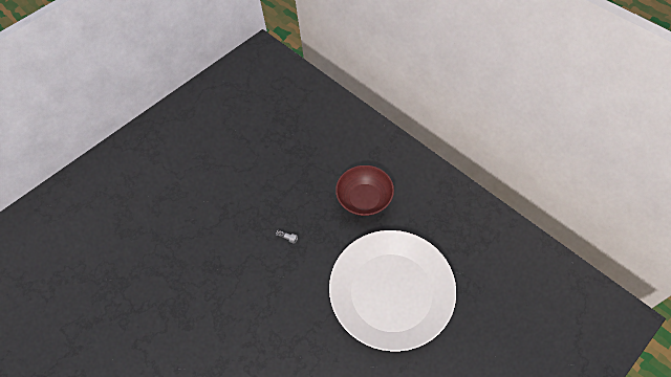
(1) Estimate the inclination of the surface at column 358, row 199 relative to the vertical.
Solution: 90 deg
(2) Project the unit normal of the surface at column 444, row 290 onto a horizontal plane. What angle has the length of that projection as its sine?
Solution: 34 deg
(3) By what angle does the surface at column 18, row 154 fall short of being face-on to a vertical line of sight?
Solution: 90 deg
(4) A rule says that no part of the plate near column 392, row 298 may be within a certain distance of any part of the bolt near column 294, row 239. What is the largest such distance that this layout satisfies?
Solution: 4 inches
